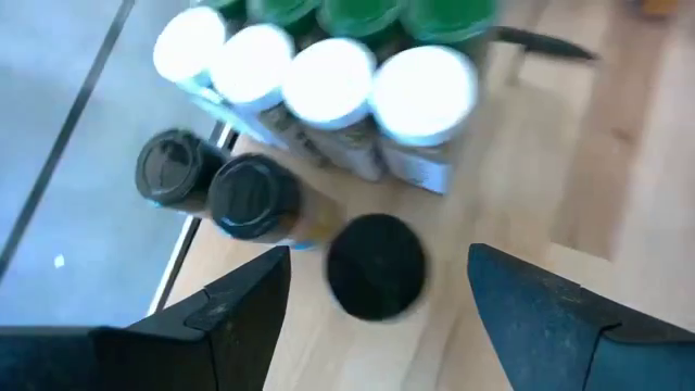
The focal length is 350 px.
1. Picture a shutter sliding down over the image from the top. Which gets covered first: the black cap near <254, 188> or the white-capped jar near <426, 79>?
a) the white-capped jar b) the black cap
a) the white-capped jar
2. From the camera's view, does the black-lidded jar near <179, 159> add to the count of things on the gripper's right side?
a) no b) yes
a) no
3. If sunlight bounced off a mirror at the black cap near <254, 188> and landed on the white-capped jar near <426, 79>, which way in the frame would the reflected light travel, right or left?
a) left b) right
b) right
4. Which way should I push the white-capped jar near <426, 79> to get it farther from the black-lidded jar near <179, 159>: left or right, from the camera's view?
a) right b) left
a) right
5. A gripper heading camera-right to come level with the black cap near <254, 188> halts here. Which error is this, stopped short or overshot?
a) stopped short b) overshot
b) overshot
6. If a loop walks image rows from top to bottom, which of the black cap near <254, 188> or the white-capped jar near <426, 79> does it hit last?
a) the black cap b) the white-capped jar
a) the black cap
